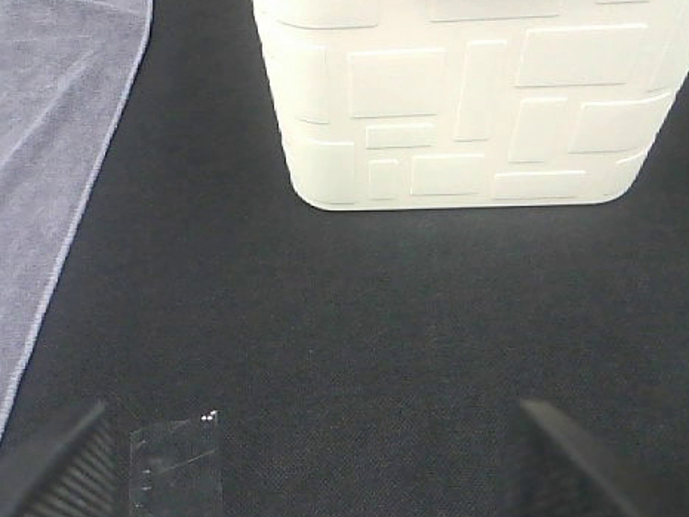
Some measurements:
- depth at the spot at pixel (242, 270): 45.7 cm
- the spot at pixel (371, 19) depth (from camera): 36.8 cm
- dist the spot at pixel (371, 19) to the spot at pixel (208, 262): 18.1 cm
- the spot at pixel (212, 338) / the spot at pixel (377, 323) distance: 9.6 cm
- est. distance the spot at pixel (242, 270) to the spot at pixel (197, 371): 7.4 cm
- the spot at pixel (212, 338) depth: 42.6 cm
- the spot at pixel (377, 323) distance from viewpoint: 43.2 cm
